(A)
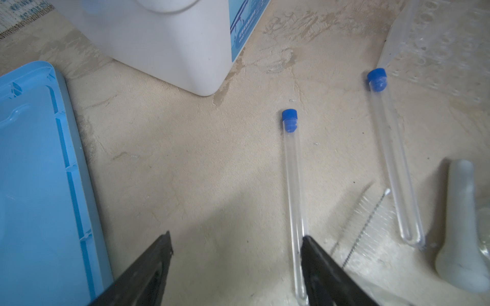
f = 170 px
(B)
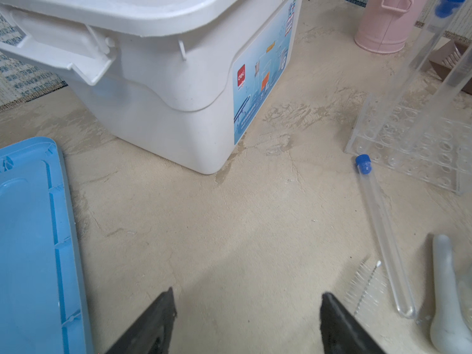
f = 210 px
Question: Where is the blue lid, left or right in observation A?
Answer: right

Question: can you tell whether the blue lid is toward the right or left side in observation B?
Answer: left

